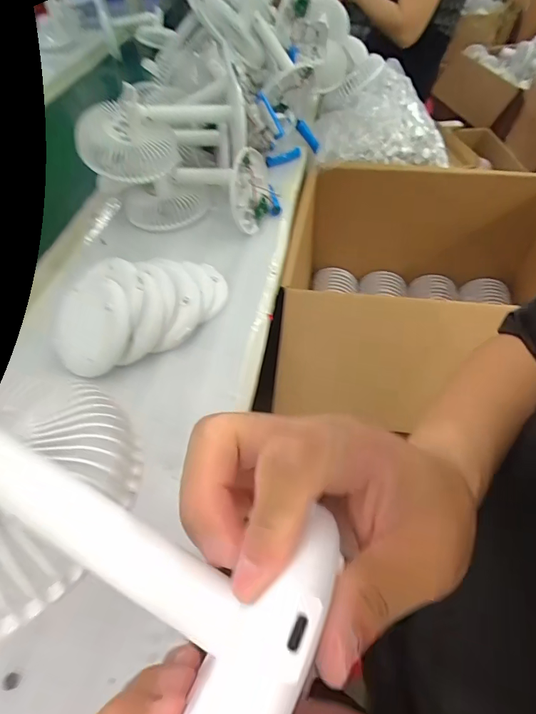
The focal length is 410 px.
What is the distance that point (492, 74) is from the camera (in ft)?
6.081

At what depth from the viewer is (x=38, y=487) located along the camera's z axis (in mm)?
137

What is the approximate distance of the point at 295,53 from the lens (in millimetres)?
770

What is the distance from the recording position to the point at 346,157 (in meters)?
0.789

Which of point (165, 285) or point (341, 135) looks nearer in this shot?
point (165, 285)

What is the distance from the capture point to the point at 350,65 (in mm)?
839

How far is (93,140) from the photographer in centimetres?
54.4

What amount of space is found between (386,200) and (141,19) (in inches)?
41.22

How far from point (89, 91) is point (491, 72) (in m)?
1.700

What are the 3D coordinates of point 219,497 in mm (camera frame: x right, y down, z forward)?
(-16, 45, 132)

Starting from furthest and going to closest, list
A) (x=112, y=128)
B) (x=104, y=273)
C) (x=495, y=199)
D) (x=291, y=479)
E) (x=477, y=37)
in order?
(x=477, y=37), (x=495, y=199), (x=112, y=128), (x=104, y=273), (x=291, y=479)

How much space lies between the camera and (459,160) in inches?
36.31

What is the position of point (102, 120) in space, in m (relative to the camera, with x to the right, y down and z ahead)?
(-0.222, -0.317, 0.552)

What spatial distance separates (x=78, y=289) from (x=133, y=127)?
25.0 cm

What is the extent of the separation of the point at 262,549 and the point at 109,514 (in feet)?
0.182

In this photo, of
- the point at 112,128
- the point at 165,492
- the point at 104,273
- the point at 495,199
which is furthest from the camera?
the point at 495,199

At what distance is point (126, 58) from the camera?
125.3 centimetres

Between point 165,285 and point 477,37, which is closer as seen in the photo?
point 165,285

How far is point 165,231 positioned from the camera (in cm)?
62.6

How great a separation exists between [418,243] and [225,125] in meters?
0.471

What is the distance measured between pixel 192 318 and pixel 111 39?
120.4 cm

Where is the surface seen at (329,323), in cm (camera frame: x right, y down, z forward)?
(8.3, -4.5, 55.1)

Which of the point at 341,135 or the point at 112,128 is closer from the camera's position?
the point at 112,128
